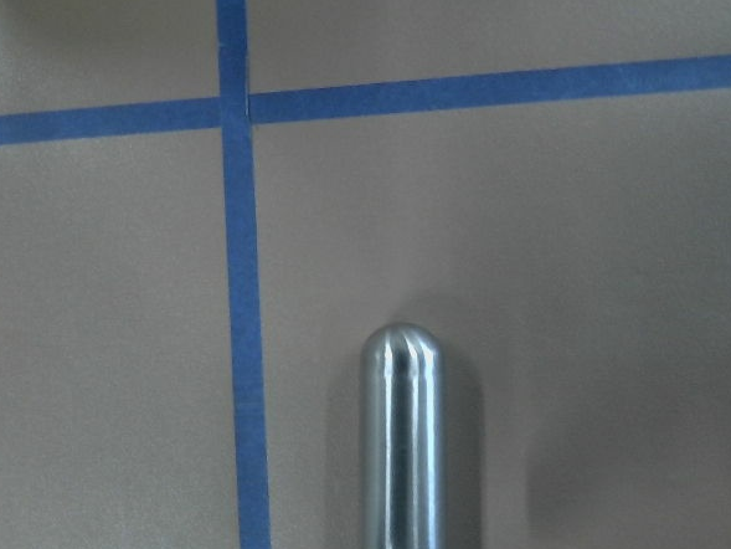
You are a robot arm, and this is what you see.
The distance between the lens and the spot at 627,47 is 6.8 inches.
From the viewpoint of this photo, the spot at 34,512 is 7.4 inches away.
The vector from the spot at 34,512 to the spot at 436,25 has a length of 8.0 inches.
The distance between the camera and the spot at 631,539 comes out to 6.7 inches.
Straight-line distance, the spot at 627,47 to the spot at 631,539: 5.8 inches.
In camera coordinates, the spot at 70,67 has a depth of 7.5 inches.
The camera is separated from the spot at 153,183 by 7.3 inches.
